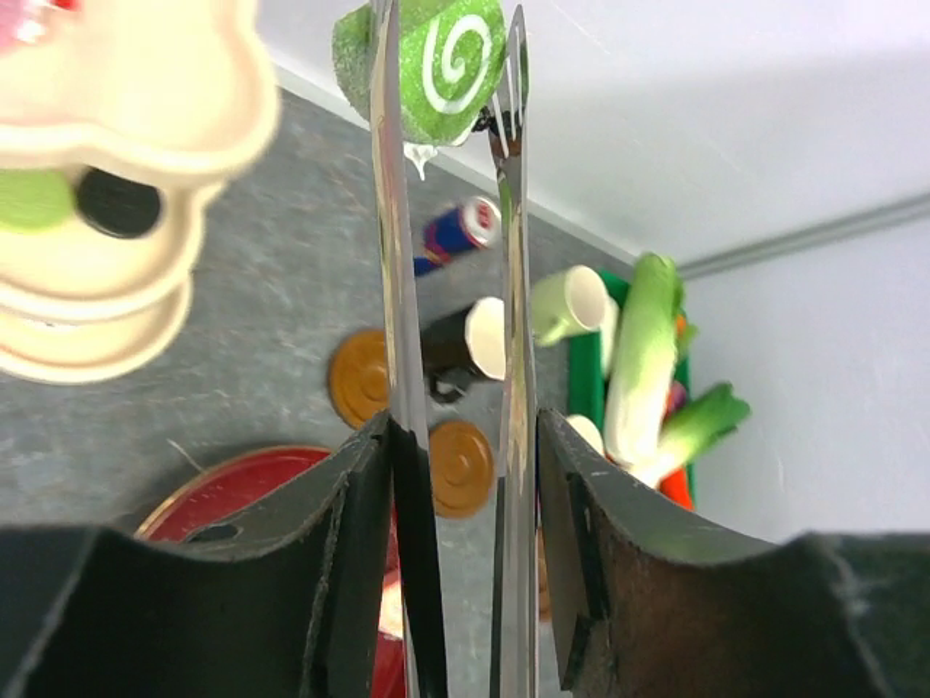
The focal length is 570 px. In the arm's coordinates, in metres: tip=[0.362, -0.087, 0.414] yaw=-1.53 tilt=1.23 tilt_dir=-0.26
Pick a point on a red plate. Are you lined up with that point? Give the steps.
Red plate: at (237, 483)
Where the gripper would land, going straight down: (136, 475)
Offset right in the picture: about 0.078 m
Offset up in the picture: about -0.005 m
Picture right, in the arm's axes = (cos(yaw), sin(yaw)) = (cos(-1.53), sin(-1.53)) = (0.041, -0.999)
Picture up, in the arm's axes = (-sin(yaw), cos(yaw)) = (0.999, 0.041)
Move = offset right * picture right + offset up * picture up = 0.078 * (0.041, -0.999) + (-0.005) * (0.999, 0.041) = (-0.002, -0.078) m
Goal = tip + move = (0.362, -0.087) + (-0.002, -0.078) = (0.360, -0.165) m
Distance to move = sqrt((-0.002)^2 + (-0.078)^2) = 0.078 m
Lined up (within 0.02 m)? 0.078 >= 0.02, so no
